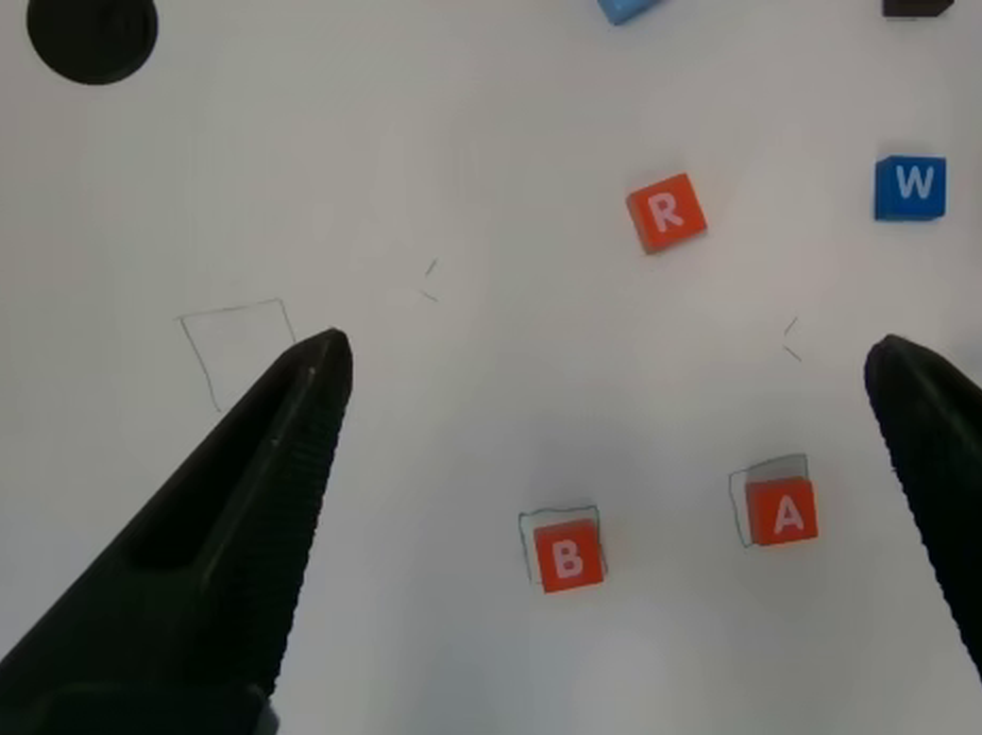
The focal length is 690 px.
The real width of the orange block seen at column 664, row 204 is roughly 1.2 inches.
